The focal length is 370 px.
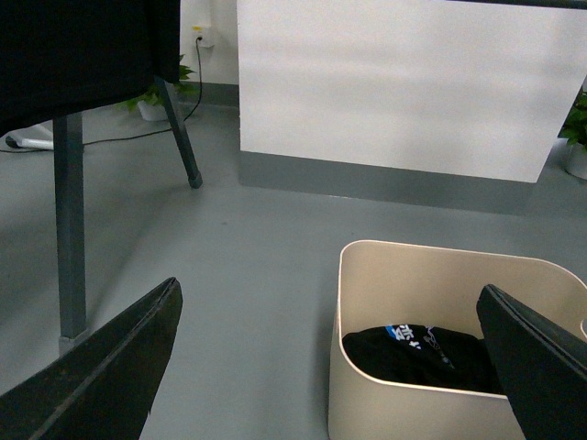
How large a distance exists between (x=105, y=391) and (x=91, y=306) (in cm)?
80.0

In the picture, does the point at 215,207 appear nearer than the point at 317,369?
No

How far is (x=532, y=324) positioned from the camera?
8.0cm

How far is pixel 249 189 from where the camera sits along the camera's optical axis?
1231 millimetres

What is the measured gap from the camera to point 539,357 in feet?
0.254

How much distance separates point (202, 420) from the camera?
1.891 ft

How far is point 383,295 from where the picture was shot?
64.7 cm

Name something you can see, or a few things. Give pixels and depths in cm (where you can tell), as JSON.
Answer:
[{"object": "grey floor", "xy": [249, 276]}, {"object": "beige hamper", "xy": [431, 276], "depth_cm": 61.4}]

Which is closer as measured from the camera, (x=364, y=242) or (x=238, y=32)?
(x=364, y=242)

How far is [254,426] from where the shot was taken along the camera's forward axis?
0.571 m

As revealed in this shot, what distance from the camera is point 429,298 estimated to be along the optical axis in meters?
0.639

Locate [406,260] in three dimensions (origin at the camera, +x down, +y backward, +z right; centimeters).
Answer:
(5.8, -60.4, 18.7)

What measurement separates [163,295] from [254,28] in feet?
3.306

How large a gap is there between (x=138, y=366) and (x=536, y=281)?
0.659 meters

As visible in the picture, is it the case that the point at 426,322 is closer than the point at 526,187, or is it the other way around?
the point at 426,322

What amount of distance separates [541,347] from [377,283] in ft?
1.874

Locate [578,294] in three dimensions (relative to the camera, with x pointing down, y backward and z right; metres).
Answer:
(0.101, -0.530, 0.417)

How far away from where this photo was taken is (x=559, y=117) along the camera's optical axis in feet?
3.230
